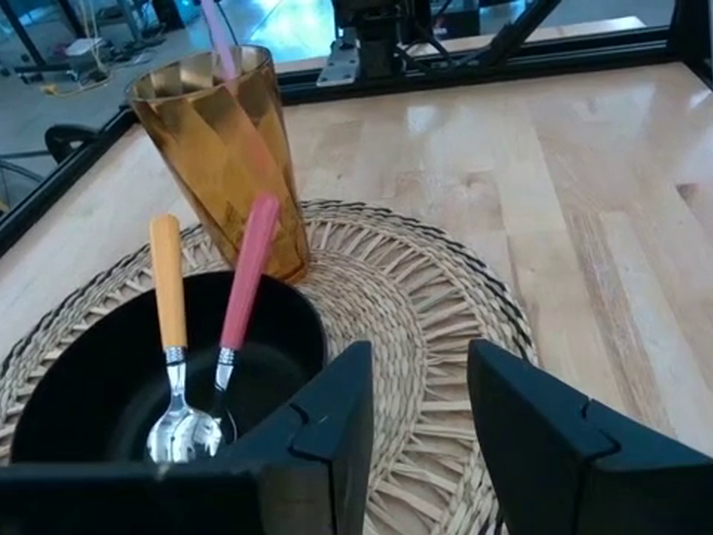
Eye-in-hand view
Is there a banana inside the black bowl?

No, there is no banana inside the black bowl.

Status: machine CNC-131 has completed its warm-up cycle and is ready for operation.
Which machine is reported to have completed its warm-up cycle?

The machine reported to have completed its warm-up cycle is CNC-131.

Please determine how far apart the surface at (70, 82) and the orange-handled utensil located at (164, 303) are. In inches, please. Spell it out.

one hundred seventy-seven inches

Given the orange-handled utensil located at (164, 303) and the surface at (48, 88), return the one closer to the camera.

the orange-handled utensil located at (164, 303)

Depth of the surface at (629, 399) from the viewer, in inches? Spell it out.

ten inches

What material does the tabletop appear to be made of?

The tabletop appears to be made of light-coloured wood.

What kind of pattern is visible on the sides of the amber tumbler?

The amber tumbler has a pattern of diagonal, twisting facets on its sides.

